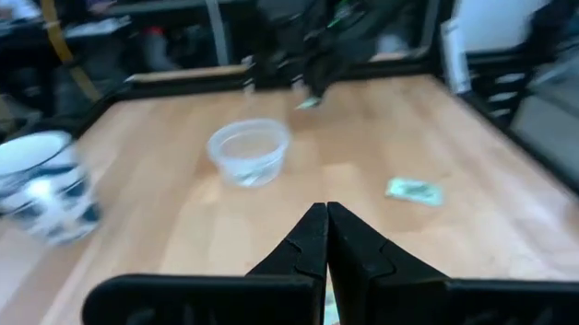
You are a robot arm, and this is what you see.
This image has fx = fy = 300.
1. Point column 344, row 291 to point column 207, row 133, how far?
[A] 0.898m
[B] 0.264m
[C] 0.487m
C
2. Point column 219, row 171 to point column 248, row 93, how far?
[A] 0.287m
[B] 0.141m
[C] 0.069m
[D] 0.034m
A
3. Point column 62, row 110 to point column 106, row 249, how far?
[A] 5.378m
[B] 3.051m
B
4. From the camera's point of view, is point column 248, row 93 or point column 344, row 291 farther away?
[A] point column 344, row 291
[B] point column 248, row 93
B
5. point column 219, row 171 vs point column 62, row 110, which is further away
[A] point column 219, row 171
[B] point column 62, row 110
B
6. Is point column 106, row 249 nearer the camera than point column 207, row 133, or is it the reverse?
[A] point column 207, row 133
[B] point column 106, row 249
B
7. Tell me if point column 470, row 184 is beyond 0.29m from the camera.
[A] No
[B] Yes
B
